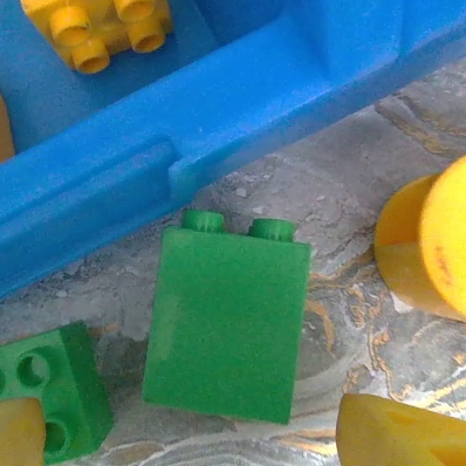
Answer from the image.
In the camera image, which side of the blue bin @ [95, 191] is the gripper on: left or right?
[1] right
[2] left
1
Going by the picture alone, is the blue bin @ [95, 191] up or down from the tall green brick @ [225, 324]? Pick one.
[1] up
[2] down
1
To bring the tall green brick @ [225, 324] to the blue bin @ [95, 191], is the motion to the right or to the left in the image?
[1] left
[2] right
1
